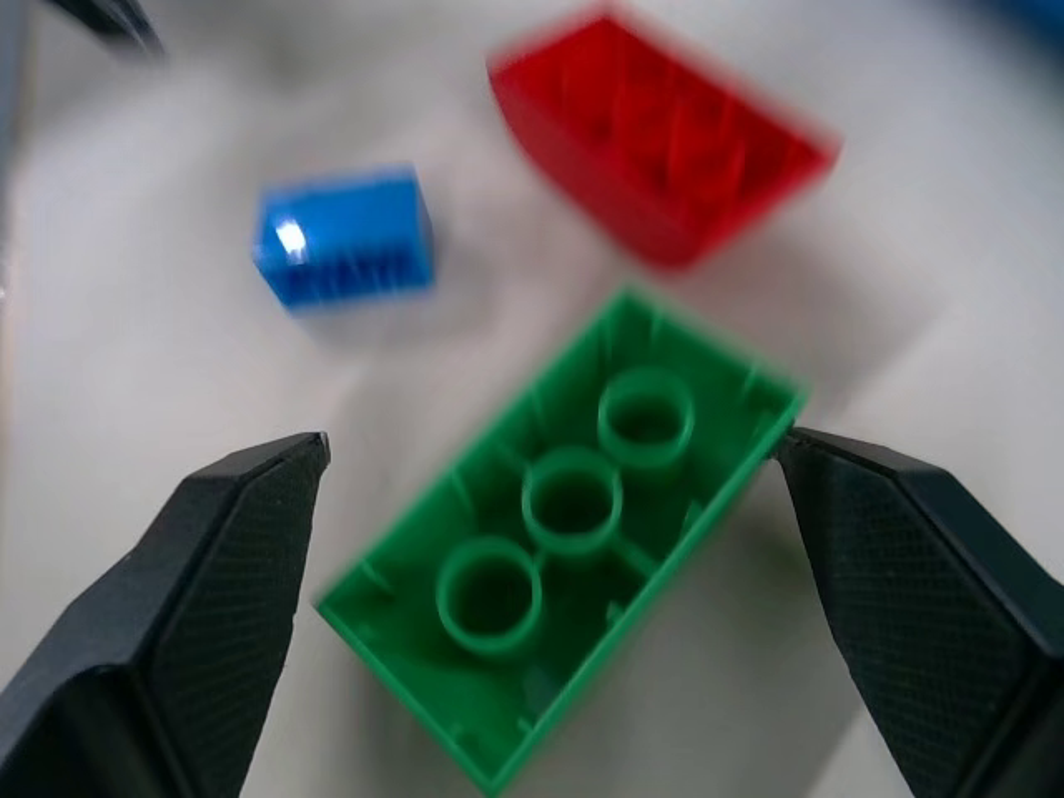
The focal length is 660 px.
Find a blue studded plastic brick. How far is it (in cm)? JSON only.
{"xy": [338, 240], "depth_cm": 12.6}
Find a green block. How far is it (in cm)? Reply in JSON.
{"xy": [529, 514], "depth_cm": 8.9}
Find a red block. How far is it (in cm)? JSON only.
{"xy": [649, 133], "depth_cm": 12.6}
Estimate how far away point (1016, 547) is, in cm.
6.3
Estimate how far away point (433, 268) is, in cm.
14.2
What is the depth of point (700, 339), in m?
0.10
